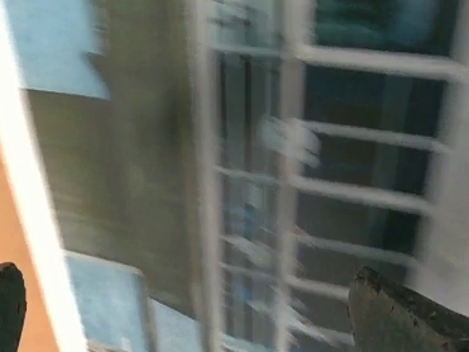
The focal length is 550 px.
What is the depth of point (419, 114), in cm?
12.8
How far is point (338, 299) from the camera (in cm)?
16.8
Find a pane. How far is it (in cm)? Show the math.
Pixel: (379, 19)
Endpoints: (316, 13), (455, 24)
Size in the image = sqrt((455 - 316)^2 + (24 - 13)^2) = 139 px
True size ≈ 3.0 cm
Distance from the camera = focal length * true size / size in the image = 550 * 3.0 / 139 = 11.9 cm
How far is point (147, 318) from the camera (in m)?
0.212
